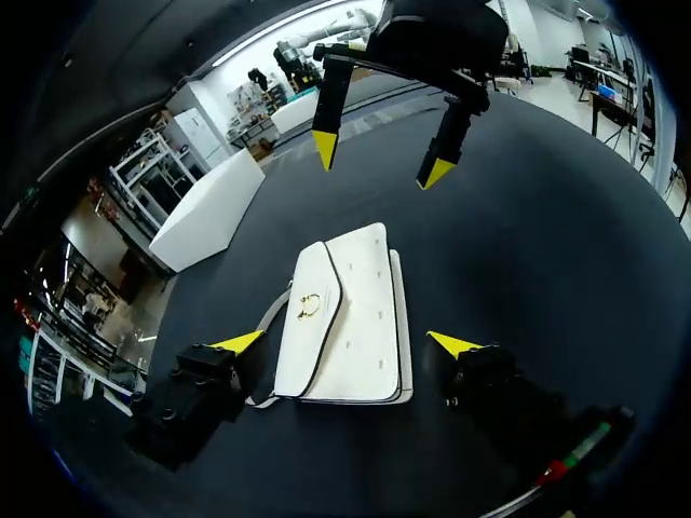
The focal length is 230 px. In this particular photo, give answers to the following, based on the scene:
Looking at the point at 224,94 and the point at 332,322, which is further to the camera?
the point at 224,94

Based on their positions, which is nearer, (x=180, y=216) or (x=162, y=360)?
(x=162, y=360)

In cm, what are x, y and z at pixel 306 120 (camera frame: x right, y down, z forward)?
(-25.6, -89.9, 129.7)

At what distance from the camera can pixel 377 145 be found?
574 millimetres

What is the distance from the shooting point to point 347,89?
0.462 ft

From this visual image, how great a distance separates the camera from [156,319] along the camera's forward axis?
2253 millimetres

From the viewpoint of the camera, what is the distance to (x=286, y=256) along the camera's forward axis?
413 millimetres

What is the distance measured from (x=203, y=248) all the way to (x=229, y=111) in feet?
17.493

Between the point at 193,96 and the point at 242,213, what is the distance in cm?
512.9

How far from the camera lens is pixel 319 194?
20.21 inches

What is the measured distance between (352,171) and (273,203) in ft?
0.774

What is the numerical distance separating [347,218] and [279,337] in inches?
9.19

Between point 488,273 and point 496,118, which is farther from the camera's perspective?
point 496,118

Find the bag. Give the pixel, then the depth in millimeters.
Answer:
(346, 312), 221 millimeters

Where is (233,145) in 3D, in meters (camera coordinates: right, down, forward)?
(-2.509, -2.525, 4.273)

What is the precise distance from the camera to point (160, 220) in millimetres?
2261

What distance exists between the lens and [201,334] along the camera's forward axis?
379 mm

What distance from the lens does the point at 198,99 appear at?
3276 mm
